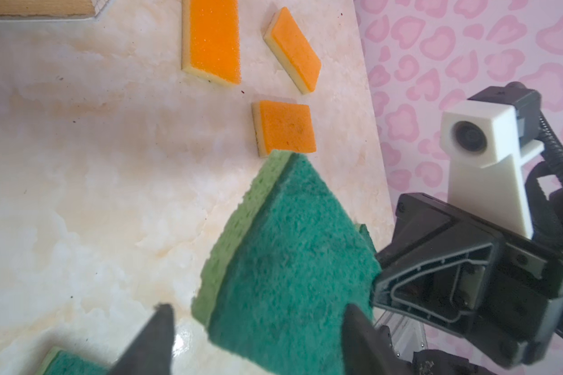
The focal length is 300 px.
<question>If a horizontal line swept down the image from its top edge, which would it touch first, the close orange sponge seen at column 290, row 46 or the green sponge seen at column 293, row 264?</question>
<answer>the close orange sponge</answer>
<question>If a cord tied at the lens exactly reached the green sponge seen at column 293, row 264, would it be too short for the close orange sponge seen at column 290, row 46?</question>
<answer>yes</answer>
